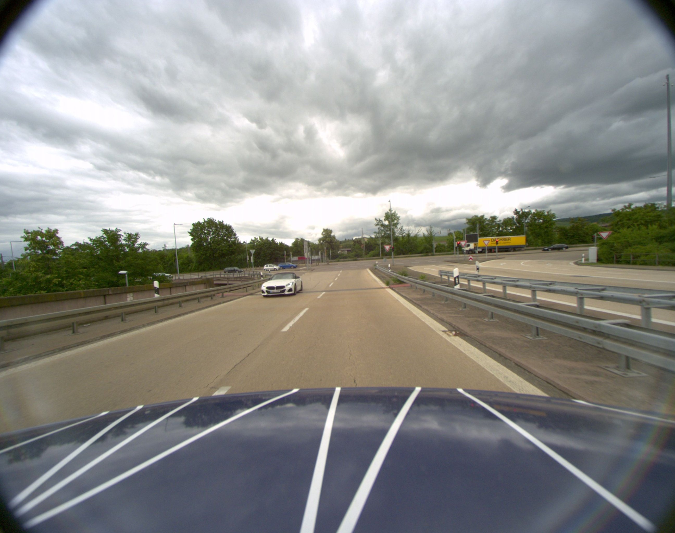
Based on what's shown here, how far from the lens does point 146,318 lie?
851 centimetres

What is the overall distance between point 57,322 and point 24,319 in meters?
1.41

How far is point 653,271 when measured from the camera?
16765 millimetres

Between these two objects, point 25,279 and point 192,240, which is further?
point 192,240

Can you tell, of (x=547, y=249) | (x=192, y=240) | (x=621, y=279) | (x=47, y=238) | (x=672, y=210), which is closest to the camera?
(x=621, y=279)

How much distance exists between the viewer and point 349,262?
56.0 metres

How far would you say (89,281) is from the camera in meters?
29.2

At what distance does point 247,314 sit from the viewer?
29.2ft

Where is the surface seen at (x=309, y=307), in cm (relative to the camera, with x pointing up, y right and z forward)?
(-159, -120, 981)

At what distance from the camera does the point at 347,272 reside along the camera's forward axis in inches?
1298

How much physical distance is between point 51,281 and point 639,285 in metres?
43.7

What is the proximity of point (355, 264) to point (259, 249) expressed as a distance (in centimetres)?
3670

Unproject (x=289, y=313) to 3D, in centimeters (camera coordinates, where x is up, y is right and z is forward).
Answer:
(-164, -180, 876)

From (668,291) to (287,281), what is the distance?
51.5ft

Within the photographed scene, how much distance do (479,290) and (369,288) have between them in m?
6.08

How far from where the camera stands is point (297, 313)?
8.77 m

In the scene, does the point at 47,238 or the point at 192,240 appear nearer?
the point at 47,238

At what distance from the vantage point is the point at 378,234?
69.1 metres

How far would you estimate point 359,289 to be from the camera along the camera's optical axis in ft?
48.8

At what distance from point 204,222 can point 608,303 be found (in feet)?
270

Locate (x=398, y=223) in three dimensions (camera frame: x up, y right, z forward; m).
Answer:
(12.82, 16.63, 66.02)

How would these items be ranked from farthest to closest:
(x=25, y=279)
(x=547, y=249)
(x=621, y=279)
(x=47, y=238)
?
1. (x=547, y=249)
2. (x=47, y=238)
3. (x=25, y=279)
4. (x=621, y=279)
